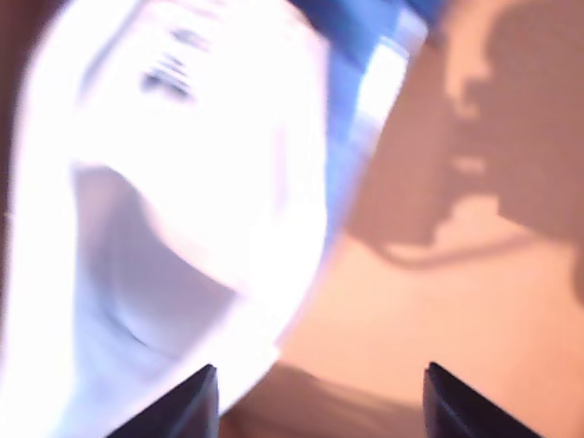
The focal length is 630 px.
- From this vantage point, how far off is the point at (531, 130), in centimetres?
- 19.9 cm
- the point at (493, 240) or the point at (443, 395) nearer to camera
- The point at (443, 395)
- Give me the depth of the point at (529, 50). Give it in centimetres.
- 19.3 cm
- Along the viewing direction, how far away is the point at (545, 38), in centimetres?
- 19.2 cm
- How far back from the lens is the point at (538, 100), in centimetres?
- 19.7 cm
- The point at (493, 240) is how far from the point at (545, 38), in centimetres?
- 6.6 cm
